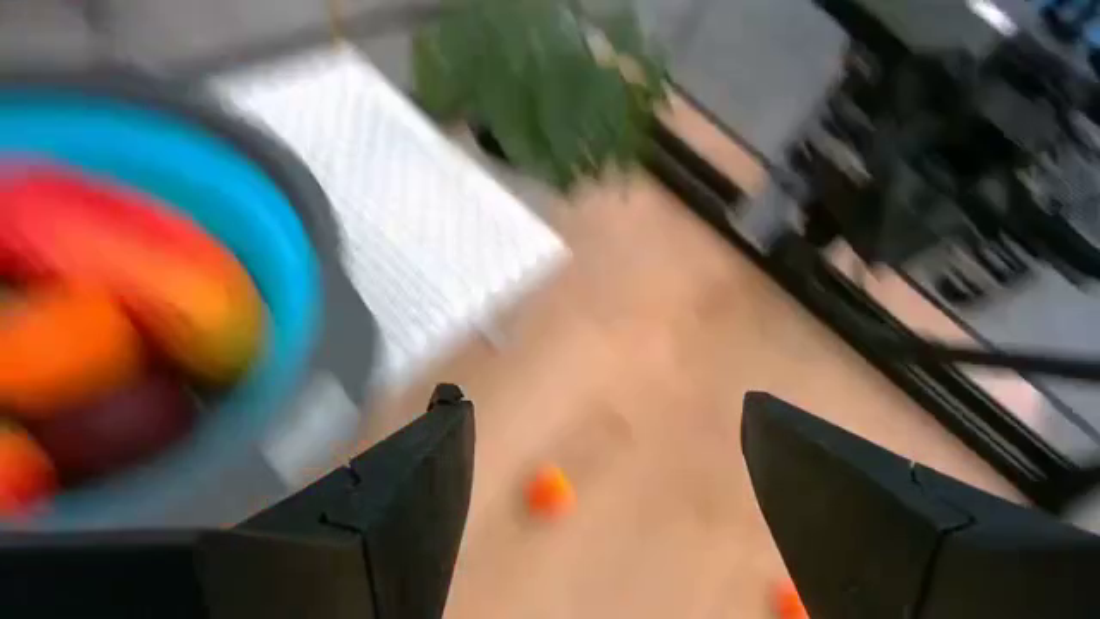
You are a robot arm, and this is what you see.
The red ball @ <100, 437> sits 19.2 cm from the camera.
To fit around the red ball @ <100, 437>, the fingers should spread 2.5 cm.
